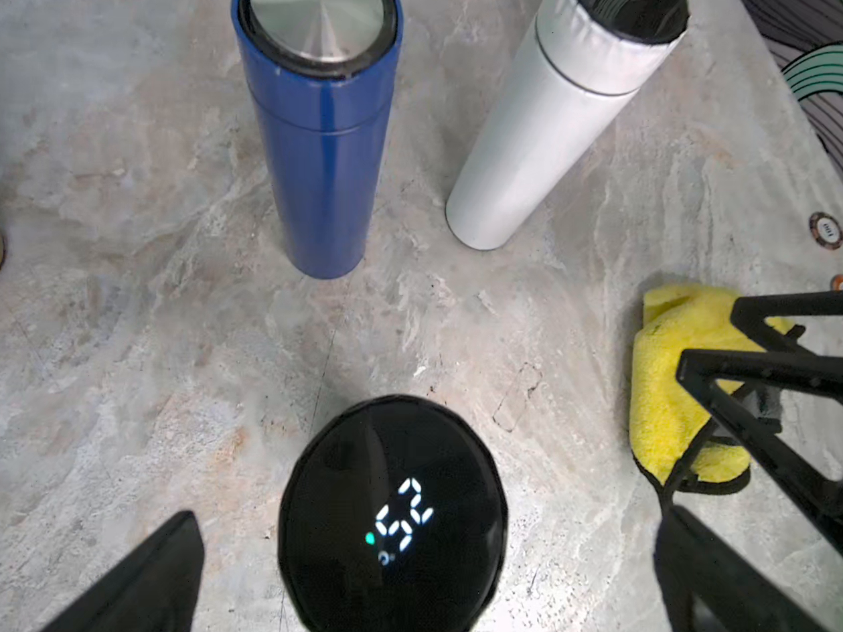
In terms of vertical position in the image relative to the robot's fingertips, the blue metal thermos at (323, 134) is further up.
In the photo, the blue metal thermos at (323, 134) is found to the left of the gripper.
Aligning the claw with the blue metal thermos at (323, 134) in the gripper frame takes 4.4 centimetres left and 5.0 centimetres up.
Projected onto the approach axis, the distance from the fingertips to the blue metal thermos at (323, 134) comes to 12.7 centimetres.
